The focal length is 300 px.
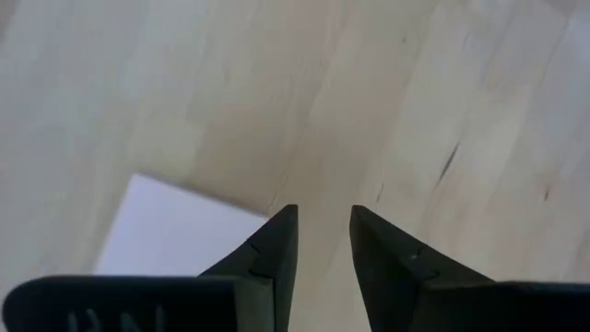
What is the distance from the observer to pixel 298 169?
6.62 inches

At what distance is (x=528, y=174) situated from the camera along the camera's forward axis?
20.8 cm

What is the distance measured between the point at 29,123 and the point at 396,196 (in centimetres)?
19.5

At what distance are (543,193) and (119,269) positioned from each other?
0.28 m

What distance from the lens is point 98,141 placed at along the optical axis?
0.14 meters

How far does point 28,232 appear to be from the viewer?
14.0 centimetres

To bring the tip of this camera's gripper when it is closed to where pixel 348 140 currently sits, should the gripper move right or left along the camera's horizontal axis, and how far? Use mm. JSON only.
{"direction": "right", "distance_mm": 20}

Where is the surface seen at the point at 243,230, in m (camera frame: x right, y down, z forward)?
(-0.029, 0.034, 0.164)

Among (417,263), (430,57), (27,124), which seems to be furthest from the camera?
(430,57)

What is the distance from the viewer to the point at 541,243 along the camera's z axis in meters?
0.22

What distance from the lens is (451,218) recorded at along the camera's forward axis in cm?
19.7

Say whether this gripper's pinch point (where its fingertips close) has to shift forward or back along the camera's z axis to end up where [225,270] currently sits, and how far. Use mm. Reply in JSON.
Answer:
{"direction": "back", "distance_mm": 49}

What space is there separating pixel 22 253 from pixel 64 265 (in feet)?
0.06

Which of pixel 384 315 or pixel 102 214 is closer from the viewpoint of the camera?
pixel 384 315

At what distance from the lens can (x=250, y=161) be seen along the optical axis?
16.1 centimetres

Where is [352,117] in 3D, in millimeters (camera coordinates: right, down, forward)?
(32, -30, 172)

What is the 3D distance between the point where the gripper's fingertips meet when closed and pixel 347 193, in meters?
0.07

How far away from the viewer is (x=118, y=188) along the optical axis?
0.483 ft

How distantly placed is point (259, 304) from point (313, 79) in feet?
0.45

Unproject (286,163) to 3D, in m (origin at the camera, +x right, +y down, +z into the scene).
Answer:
(-0.006, -0.003, 0.166)

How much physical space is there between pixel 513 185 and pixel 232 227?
0.19 metres

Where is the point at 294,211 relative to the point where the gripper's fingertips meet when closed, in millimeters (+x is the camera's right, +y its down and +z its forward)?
(-11, -5, -13)

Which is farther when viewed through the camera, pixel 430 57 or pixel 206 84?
pixel 430 57

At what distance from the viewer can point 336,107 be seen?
16.9cm

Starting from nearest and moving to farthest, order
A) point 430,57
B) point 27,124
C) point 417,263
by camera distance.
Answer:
point 417,263 → point 27,124 → point 430,57

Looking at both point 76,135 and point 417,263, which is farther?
point 76,135

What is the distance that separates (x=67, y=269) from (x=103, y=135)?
6.9 cm
